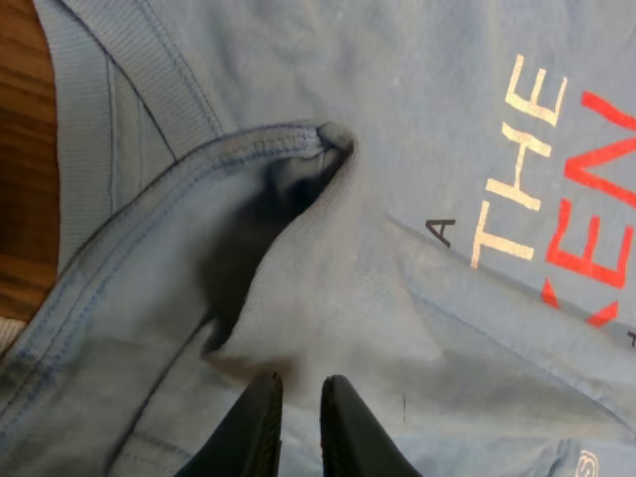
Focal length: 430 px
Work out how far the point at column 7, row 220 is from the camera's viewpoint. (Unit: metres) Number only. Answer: 0.120
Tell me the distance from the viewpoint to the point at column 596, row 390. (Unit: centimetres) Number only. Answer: 21.8
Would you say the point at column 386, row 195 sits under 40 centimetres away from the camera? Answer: yes
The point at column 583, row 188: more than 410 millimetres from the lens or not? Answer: no
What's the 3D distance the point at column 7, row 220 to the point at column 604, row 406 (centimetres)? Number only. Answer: 27.1
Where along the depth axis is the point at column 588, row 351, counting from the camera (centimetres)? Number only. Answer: 21.2
